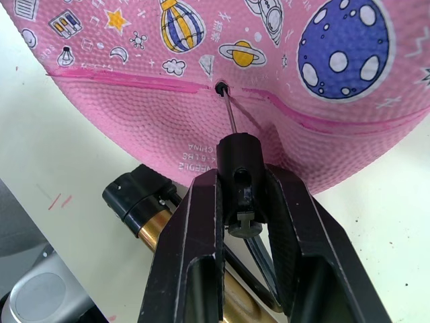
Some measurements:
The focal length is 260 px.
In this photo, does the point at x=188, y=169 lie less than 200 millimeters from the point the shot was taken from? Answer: Yes.
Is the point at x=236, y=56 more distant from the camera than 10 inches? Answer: No.
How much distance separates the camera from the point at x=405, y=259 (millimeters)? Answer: Roughly 158 millimeters from the viewpoint.
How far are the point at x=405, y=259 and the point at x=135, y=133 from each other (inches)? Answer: 7 inches
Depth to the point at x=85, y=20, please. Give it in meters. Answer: Maybe 0.12 meters.
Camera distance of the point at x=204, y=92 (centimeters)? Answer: The camera is 13 centimeters from the point at x=204, y=92.
